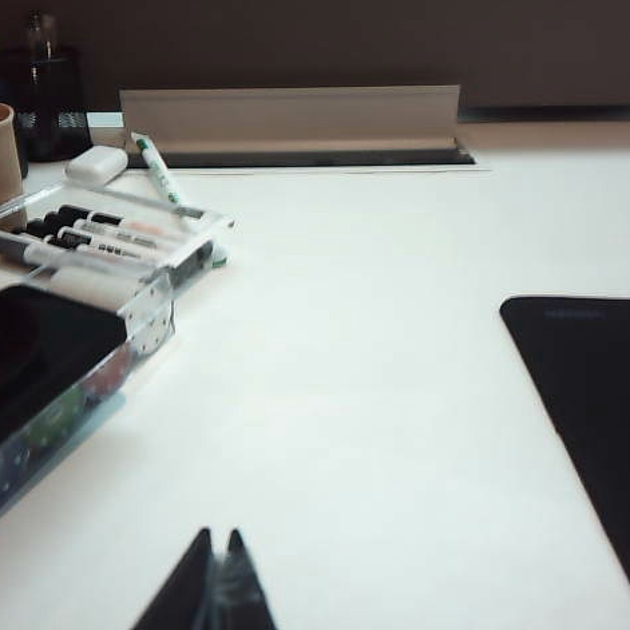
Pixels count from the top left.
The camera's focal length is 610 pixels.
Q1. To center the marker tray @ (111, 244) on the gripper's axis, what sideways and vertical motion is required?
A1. 112mm left, 90mm down

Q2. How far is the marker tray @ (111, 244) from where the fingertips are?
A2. 367mm

